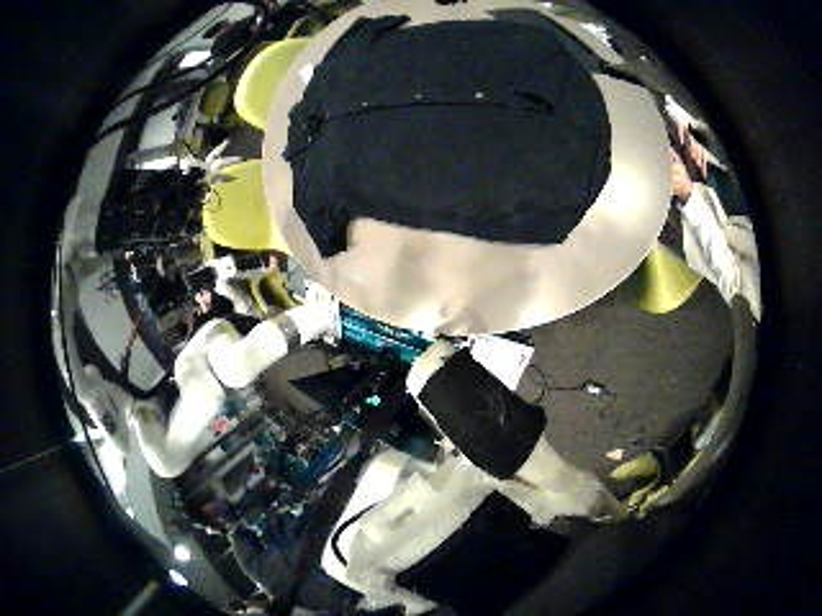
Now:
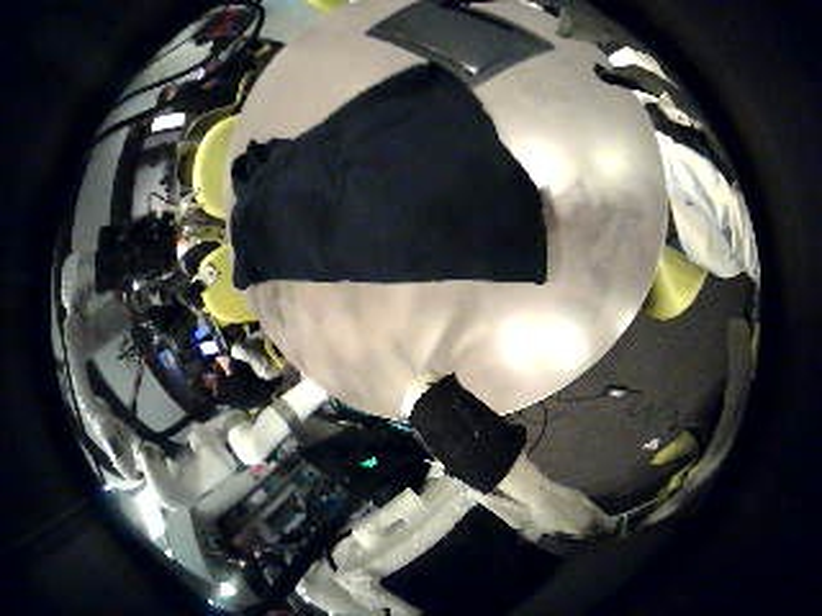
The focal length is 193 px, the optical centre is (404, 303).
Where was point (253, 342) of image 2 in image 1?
[239, 282]
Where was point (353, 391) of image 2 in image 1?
[386, 297]
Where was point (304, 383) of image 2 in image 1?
[311, 302]
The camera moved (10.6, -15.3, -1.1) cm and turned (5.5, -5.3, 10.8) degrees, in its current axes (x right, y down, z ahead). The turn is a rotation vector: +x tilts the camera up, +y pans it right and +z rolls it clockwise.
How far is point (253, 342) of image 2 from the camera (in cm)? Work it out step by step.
Match in image 1: (239, 282)
Lens distortion: too large to triangulate
Estimated depth ≈ 132.9 cm
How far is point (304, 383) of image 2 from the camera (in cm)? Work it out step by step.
Match in image 1: (311, 302)
Lens distortion: too large to triangulate
Estimated depth ≈ 51.5 cm
